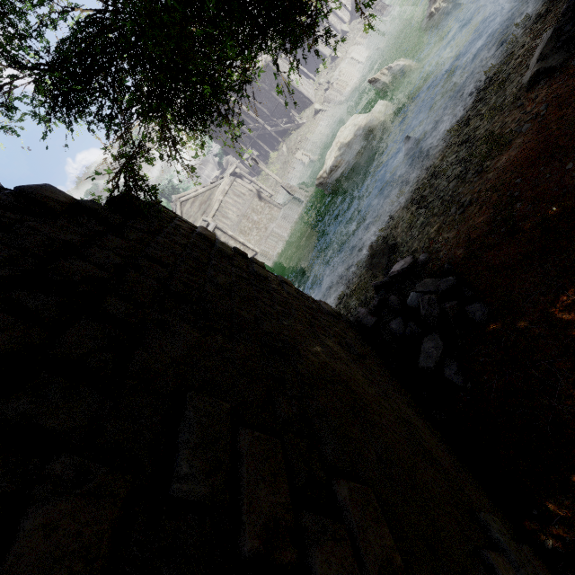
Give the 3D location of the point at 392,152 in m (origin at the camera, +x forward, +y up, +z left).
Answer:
(16.17, 7.61, -5.89)

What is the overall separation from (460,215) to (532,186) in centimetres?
177

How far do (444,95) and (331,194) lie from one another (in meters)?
9.06

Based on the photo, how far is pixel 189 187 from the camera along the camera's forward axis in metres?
47.3

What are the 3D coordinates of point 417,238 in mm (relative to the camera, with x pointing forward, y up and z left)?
(8773, 1494, -3962)

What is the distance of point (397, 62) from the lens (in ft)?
62.5

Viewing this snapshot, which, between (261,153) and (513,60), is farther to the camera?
(261,153)

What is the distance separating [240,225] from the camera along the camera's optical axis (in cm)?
2845

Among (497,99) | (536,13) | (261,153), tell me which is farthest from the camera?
(261,153)

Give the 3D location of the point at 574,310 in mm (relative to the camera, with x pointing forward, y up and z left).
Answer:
(4039, -322, -4033)

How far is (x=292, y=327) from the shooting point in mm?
4418

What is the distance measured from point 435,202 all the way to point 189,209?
2292 cm

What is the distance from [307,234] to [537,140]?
16.4 metres

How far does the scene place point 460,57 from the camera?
14.8 metres

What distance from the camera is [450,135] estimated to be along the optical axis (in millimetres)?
10602

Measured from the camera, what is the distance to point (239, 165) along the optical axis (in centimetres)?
5747

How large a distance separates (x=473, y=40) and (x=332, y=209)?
10.9 metres

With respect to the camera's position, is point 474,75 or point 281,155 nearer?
point 474,75

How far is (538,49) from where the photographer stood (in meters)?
7.40

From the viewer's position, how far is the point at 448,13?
55.7ft

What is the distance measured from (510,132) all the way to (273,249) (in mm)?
20981

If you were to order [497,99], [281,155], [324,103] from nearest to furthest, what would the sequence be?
[497,99], [324,103], [281,155]

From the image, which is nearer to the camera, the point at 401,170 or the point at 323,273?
the point at 401,170
